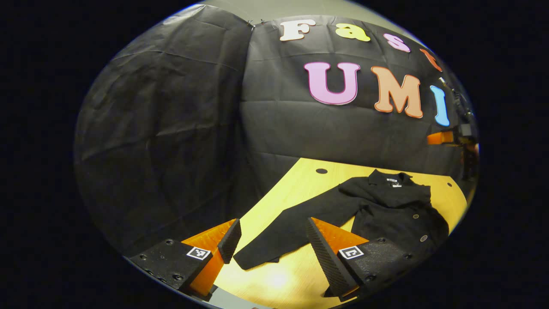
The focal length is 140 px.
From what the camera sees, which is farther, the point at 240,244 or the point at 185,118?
the point at 185,118

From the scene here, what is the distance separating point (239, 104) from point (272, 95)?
0.225m

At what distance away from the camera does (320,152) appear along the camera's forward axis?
28.33 inches

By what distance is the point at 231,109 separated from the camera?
691 mm

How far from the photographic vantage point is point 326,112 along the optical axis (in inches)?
25.47

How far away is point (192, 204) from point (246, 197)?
422 millimetres

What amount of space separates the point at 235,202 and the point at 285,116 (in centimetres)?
63.2

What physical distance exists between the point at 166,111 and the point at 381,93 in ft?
3.217

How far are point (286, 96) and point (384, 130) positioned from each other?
0.584 m

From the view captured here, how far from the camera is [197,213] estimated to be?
0.479m

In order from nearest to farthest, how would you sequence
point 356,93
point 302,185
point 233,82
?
1. point 302,185
2. point 356,93
3. point 233,82

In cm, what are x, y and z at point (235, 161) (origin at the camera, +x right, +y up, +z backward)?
(-22.5, -3.7, -76.8)

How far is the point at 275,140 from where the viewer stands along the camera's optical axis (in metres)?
0.791

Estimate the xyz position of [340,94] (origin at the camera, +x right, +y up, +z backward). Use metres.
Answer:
(0.349, 0.368, -0.592)

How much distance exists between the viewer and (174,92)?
36.2 centimetres

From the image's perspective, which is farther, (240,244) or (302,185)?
(302,185)

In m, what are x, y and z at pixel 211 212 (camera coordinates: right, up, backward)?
(-0.306, -0.309, -0.558)

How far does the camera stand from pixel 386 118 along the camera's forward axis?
0.506 m

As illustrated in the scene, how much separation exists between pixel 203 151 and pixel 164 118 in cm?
24.2

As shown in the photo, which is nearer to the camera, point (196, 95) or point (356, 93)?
point (196, 95)

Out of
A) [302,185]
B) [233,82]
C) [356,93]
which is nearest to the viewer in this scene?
[302,185]

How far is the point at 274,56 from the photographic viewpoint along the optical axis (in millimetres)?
664

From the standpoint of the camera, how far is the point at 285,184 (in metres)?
0.444
